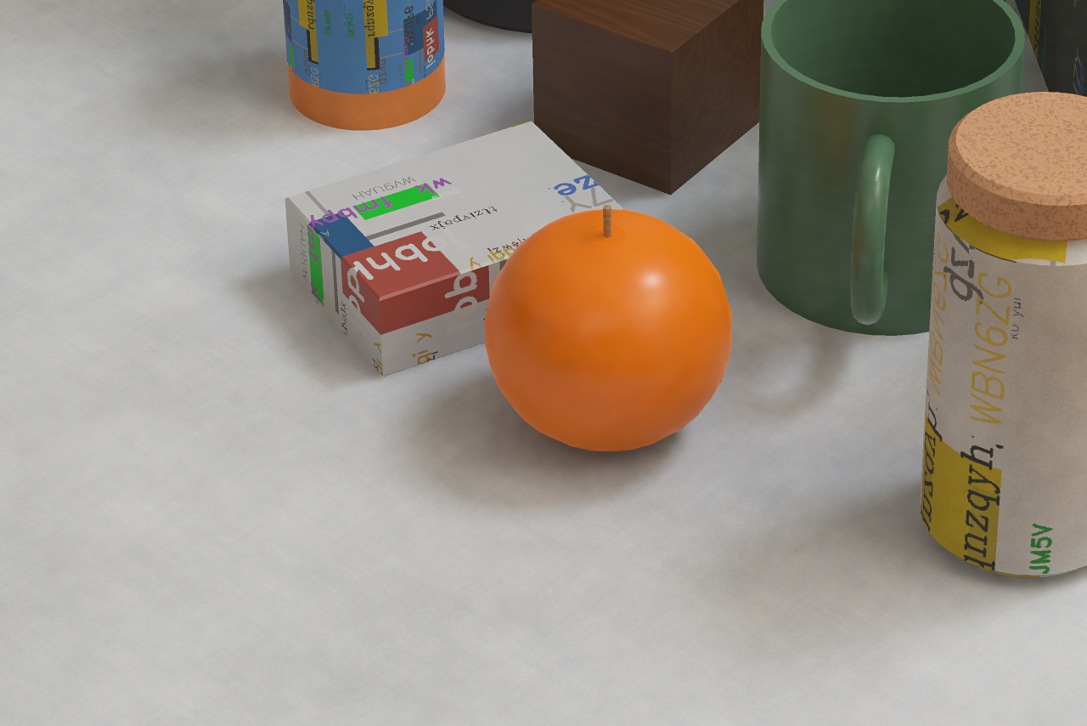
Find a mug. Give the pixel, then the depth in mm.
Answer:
(867, 150), 1105 mm

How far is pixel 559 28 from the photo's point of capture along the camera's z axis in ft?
3.991

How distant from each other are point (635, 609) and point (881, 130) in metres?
0.174

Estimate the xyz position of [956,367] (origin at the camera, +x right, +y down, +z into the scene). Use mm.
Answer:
(116, 1, 1022)

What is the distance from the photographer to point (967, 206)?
99.4 centimetres

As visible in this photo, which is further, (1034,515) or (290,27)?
(290,27)

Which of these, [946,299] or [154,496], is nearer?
[946,299]

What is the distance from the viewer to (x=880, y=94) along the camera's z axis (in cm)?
119.7

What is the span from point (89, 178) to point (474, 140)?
139 millimetres

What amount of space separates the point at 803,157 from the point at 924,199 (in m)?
0.040

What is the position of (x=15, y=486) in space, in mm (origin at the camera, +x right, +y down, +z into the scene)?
(-161, 38, 1102)

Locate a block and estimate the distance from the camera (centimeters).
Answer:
(646, 82), 120.5 centimeters

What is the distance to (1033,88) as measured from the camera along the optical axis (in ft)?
4.185

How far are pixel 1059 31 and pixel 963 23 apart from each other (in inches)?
3.47

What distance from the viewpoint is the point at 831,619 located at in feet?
3.428

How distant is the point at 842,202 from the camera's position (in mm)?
1132

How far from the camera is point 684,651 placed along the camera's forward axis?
1.035m

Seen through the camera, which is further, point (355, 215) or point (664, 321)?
point (355, 215)

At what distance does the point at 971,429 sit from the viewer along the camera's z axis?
1028mm
